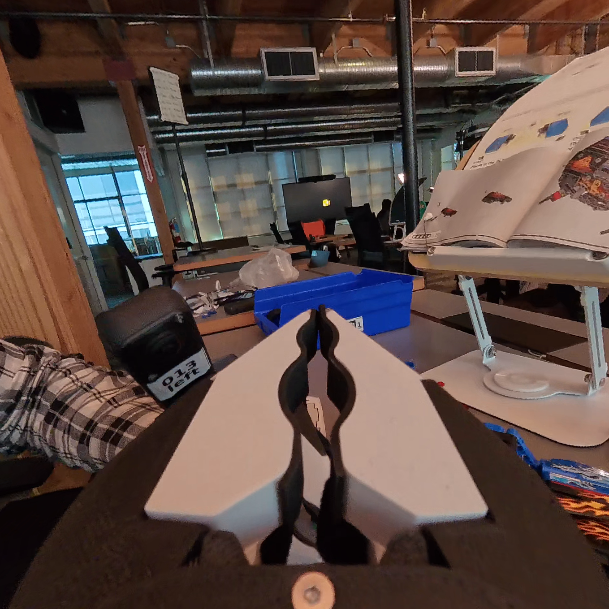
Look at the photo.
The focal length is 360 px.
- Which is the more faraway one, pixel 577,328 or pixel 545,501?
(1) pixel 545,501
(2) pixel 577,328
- 2
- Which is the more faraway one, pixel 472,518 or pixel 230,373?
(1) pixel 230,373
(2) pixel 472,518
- 1
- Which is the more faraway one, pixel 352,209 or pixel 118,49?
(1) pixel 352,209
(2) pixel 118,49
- 2
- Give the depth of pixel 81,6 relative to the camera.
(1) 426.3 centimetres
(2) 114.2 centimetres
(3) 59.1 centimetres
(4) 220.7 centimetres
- 1
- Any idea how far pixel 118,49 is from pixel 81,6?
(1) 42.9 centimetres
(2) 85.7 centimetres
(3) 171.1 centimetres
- 1
